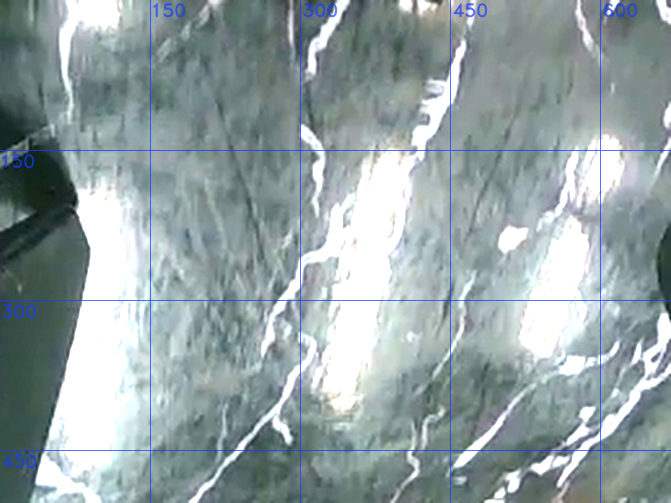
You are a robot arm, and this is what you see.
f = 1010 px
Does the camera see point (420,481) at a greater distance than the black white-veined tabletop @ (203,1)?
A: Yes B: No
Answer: A
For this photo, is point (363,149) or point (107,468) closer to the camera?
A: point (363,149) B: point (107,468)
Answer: A
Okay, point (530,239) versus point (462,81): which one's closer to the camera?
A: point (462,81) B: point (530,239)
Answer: A
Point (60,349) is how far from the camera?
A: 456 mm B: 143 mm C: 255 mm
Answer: B
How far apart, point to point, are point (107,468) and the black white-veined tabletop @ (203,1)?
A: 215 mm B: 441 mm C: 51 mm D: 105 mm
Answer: D
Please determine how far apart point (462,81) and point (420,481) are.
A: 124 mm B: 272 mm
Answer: A
